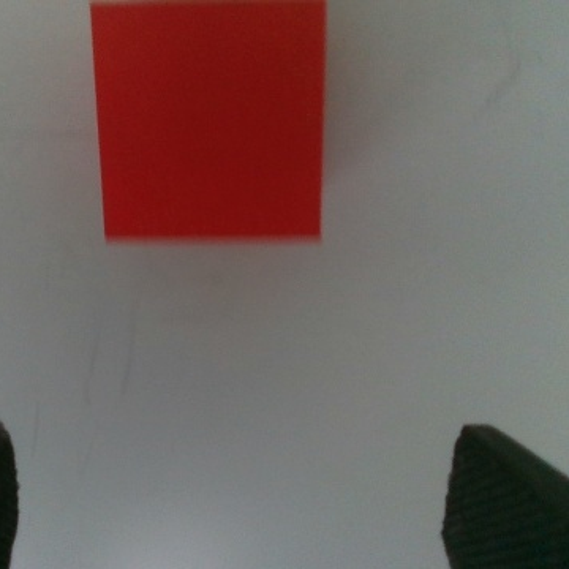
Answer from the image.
Q: What is the vertical displacement of the red cube from the gripper axis in the gripper's own frame?
A: Go 0.064 m up.
